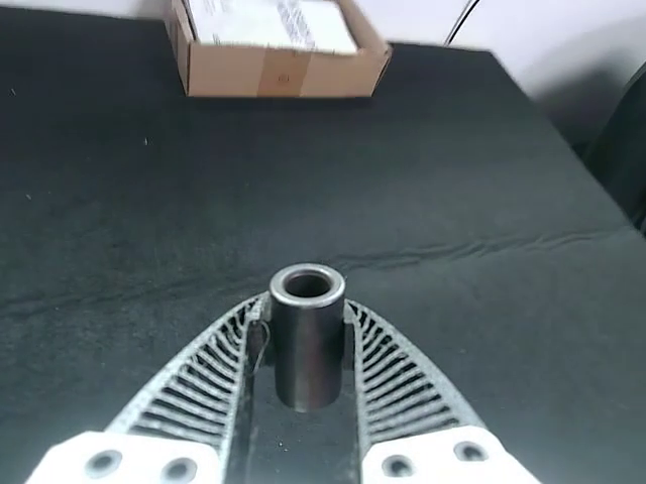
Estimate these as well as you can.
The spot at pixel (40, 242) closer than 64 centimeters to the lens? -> Yes
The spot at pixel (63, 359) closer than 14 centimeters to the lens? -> No
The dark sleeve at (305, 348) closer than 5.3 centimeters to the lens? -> No
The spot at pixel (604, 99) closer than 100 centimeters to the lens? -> Yes
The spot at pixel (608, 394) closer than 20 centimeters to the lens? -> No
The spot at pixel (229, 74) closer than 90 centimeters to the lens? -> Yes
